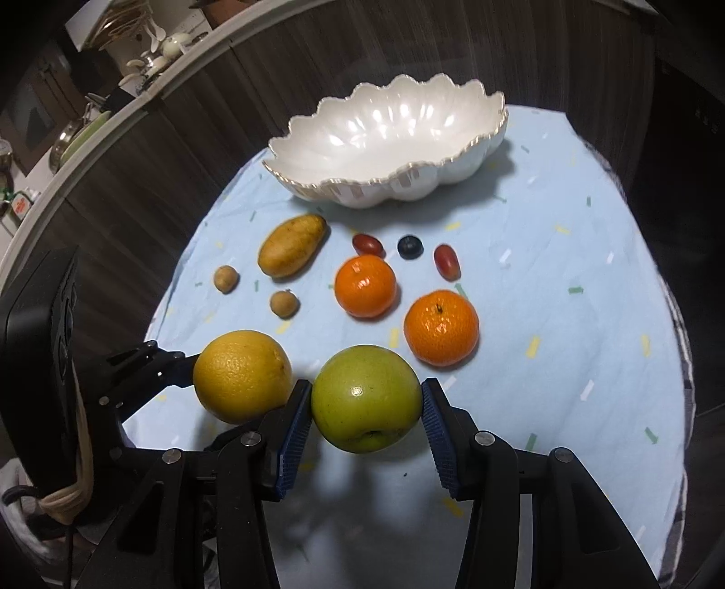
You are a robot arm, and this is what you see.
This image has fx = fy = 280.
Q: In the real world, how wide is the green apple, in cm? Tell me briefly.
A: Around 4.5 centimetres, I'd say.
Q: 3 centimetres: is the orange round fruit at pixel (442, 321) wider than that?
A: yes
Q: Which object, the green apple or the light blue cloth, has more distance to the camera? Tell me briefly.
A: The light blue cloth, I'd say.
